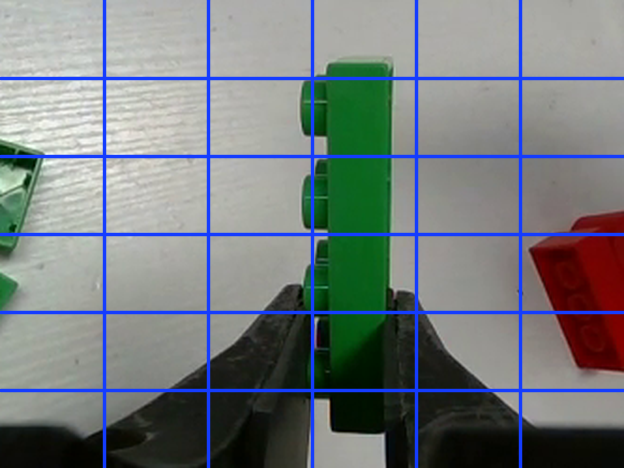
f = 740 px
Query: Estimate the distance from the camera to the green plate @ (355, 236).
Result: About 4.8 inches.
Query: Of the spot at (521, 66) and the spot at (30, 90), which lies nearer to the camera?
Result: The spot at (30, 90).
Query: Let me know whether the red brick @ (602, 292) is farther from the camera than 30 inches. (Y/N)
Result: N.
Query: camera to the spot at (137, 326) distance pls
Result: About 10.6 inches.
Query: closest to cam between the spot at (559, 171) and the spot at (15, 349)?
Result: The spot at (15, 349).
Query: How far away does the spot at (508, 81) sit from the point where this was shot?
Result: About 13.5 inches.
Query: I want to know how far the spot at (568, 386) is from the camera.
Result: About 13.4 inches.
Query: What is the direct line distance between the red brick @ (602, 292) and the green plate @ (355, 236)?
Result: About 9.0 inches.
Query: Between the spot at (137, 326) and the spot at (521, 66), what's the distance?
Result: About 8.4 inches.
